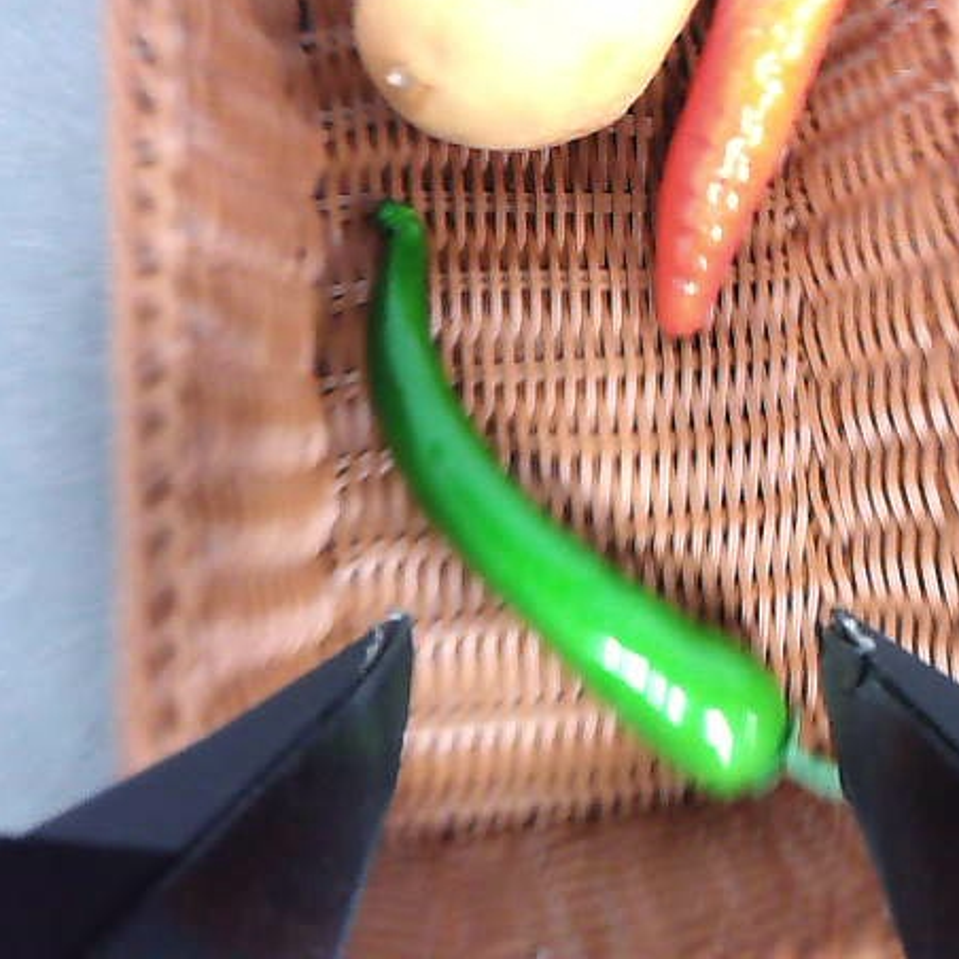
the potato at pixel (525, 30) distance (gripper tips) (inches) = 5.4
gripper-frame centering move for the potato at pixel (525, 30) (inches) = left: 0.8, up: 3.3
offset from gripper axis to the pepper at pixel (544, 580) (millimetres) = left: 17, down: 31
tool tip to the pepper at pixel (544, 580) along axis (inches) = 3.1
